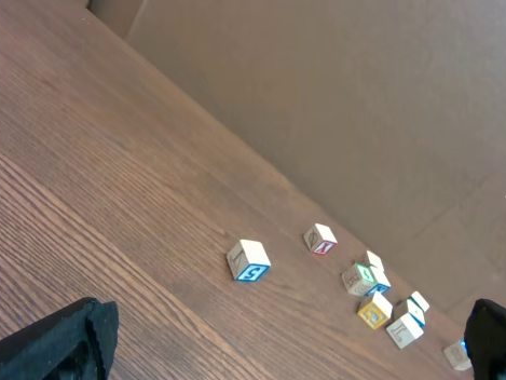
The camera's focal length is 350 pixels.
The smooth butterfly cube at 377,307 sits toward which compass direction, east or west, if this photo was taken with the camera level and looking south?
west

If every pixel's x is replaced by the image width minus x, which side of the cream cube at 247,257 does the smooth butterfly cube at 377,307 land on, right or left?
left

